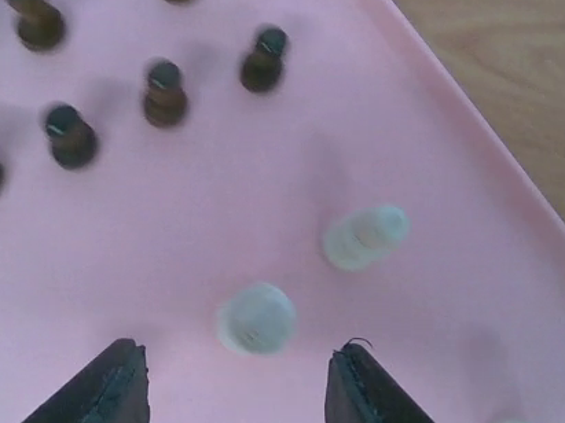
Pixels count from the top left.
<question>Does the pink tray near (494, 319) appear on the left or right relative to the tool tip?</question>
<answer>right</answer>
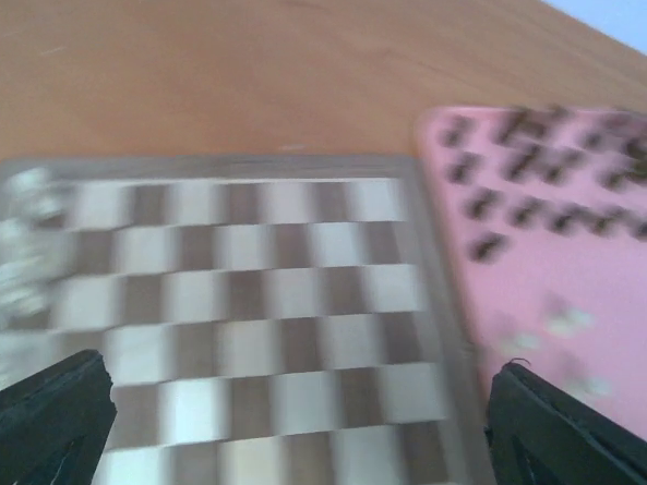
<question>Does the board near (539, 190) appear on the left or right relative to the tool tip?</question>
<answer>right</answer>
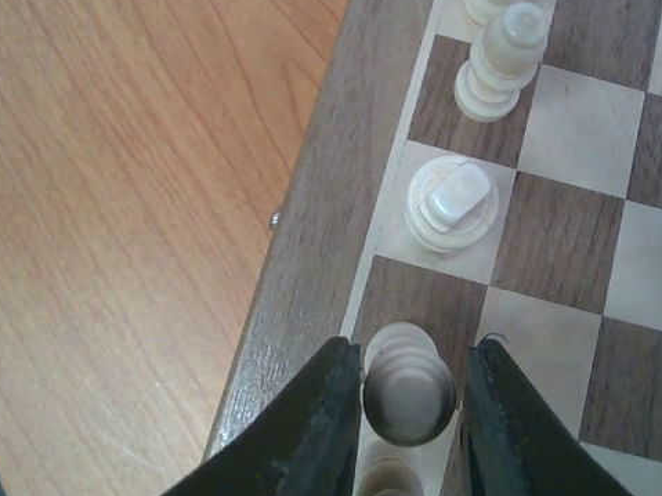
<question>Does the board near (651, 272) appear on the left or right relative to the tool tip?</question>
<answer>right</answer>
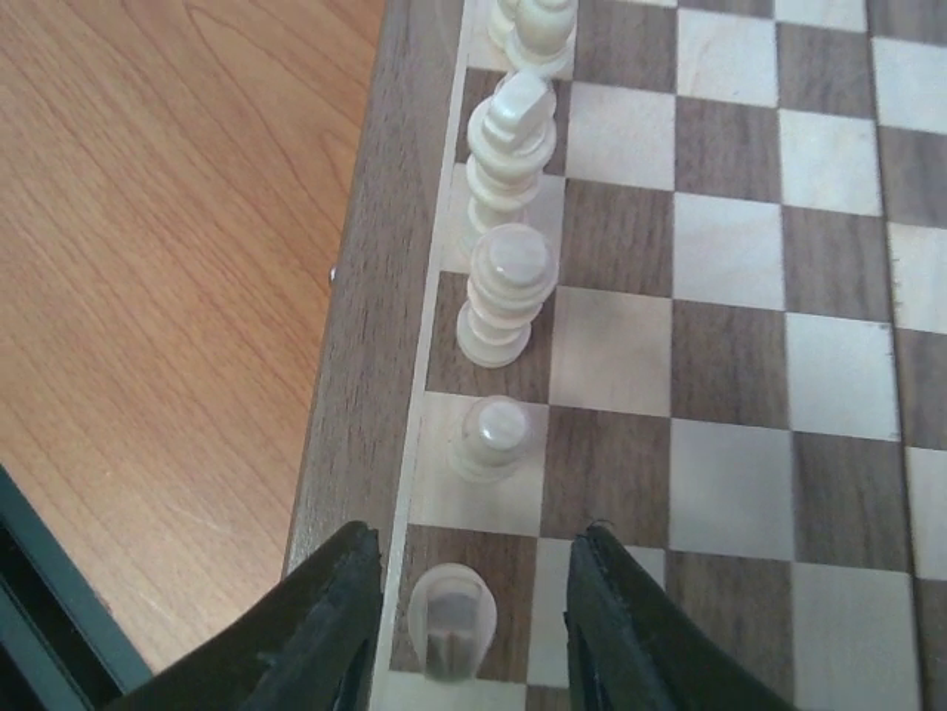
<question>Does the board near (731, 371) appear on the left or right relative to the tool tip?</question>
<answer>right</answer>
